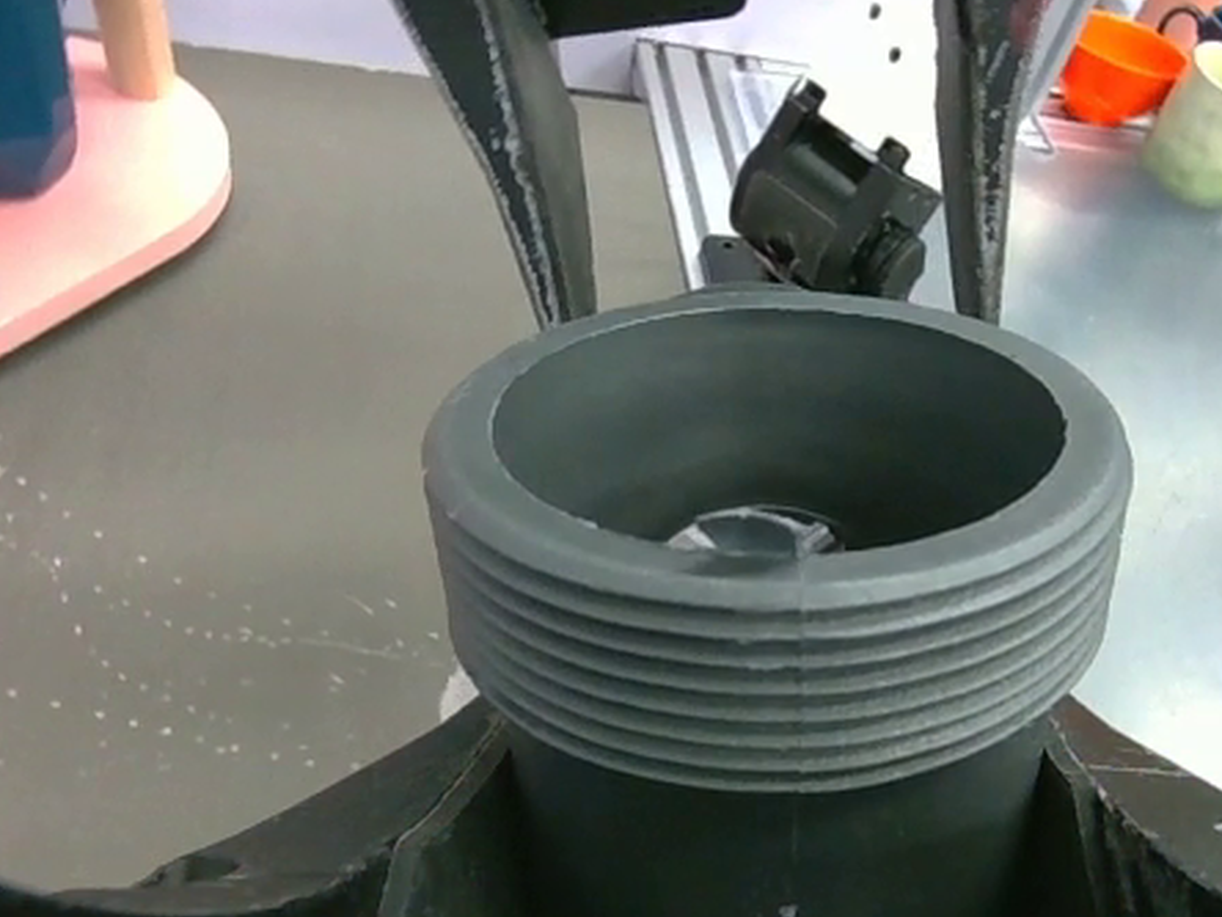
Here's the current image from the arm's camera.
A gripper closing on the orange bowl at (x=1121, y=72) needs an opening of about 3 inches.
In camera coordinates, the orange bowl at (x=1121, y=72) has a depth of 32 inches.
